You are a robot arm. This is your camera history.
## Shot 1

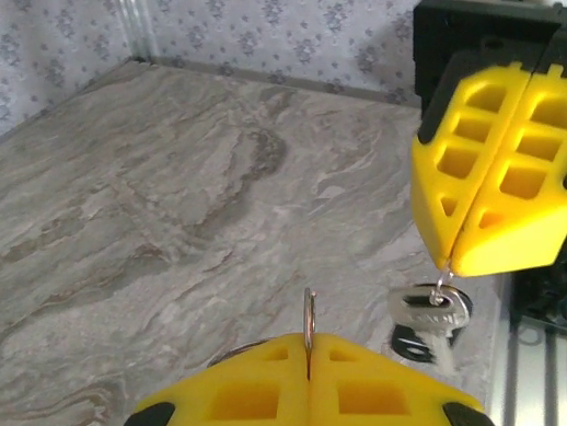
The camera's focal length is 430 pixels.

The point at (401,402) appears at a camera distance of 7cm.
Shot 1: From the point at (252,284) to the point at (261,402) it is 36cm.
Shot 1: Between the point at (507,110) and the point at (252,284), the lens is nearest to the point at (507,110).
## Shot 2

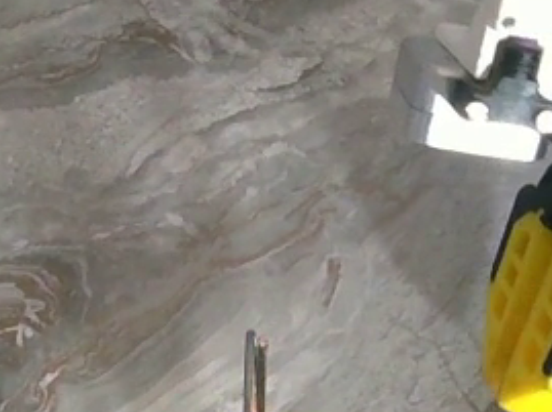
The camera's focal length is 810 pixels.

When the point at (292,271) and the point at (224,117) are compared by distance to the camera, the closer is the point at (292,271).
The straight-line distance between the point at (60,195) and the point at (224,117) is 9cm.
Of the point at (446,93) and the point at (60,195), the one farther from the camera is the point at (60,195).
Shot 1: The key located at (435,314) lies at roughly 13cm from the camera.
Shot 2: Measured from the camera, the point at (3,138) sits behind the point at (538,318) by 12cm.
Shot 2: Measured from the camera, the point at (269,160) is 37cm away.
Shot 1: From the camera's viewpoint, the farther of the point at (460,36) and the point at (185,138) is the point at (185,138).
